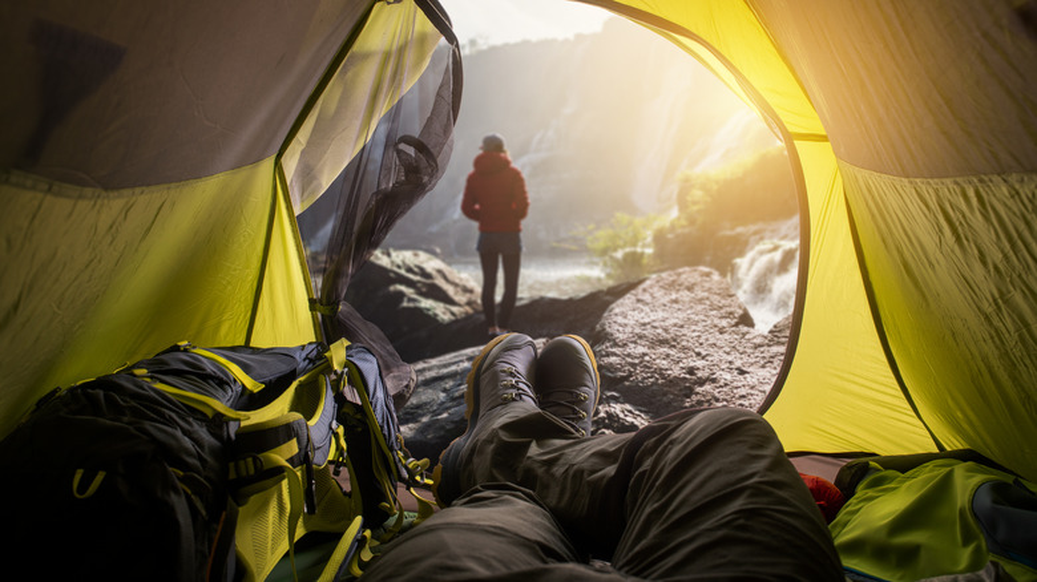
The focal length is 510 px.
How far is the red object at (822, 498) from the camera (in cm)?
120.3
